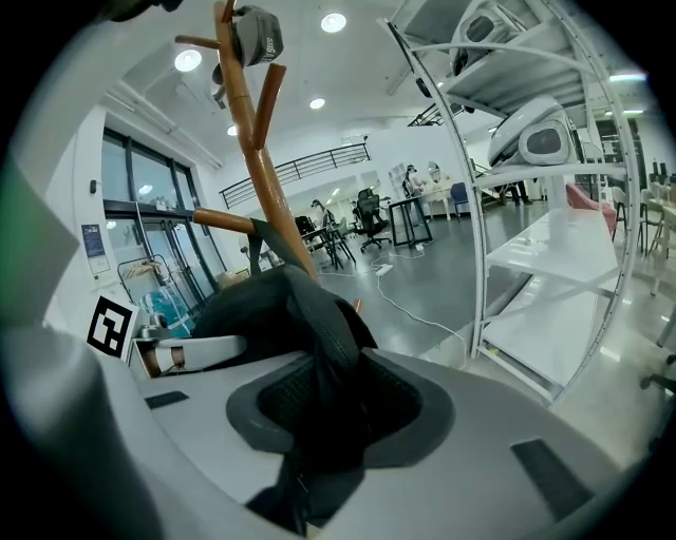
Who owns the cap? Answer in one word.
Unknown

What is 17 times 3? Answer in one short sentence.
17 times 3 is 51.

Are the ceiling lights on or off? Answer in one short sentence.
The ceiling lights are on.

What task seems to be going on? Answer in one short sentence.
The gripper seems to be handling a black bag or garment at a wooden coat stand.

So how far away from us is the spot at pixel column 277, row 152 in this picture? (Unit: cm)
462 cm

